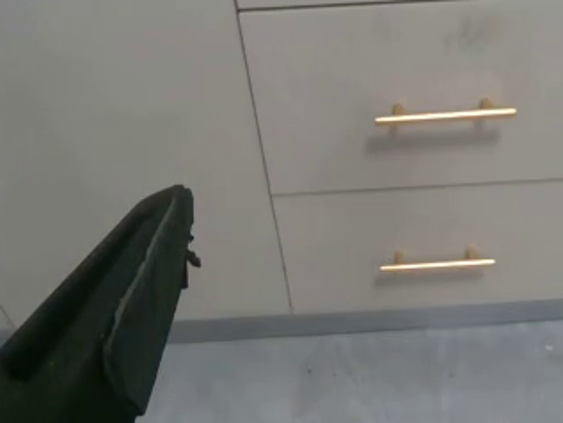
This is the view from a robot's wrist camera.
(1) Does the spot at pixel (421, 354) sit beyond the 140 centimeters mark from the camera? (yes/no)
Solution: no
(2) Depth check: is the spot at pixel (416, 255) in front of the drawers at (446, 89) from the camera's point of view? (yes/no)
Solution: no
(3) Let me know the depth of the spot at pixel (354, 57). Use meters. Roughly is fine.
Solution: It's roughly 0.59 meters from the lens.
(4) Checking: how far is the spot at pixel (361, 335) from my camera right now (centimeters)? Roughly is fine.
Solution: I'd estimate 88 centimeters.
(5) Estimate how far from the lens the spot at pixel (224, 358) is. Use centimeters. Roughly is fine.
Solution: It's about 90 centimeters away.
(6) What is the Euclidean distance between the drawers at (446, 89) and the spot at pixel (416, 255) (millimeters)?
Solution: About 258 millimeters, straight-line.
